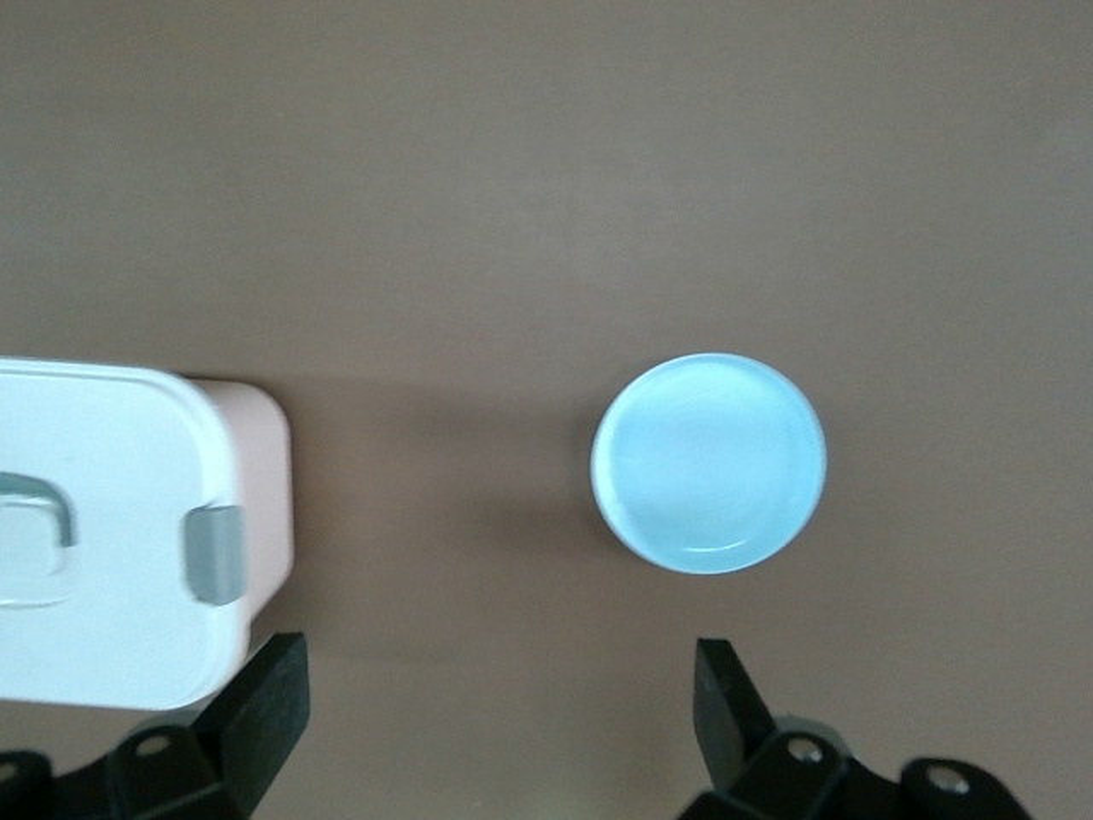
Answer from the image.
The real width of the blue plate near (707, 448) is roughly 191 mm.
